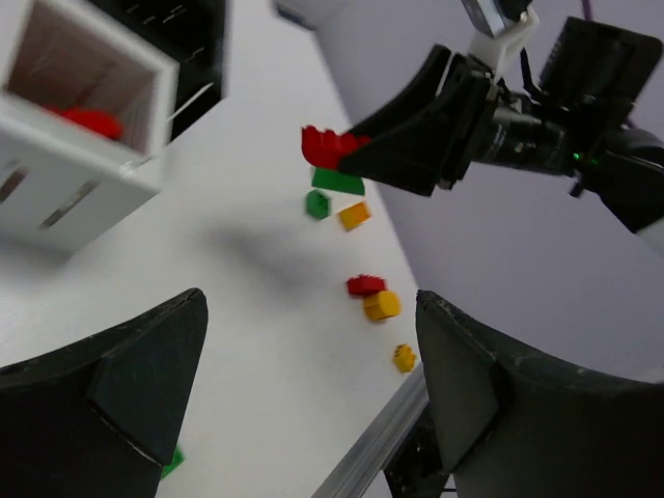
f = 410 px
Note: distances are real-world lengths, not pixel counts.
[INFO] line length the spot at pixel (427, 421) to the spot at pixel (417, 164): 46 centimeters
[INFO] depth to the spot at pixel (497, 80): 29 centimeters
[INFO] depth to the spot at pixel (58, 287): 30 centimeters
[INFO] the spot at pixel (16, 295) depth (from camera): 28 centimeters
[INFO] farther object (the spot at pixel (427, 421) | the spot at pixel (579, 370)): the spot at pixel (427, 421)
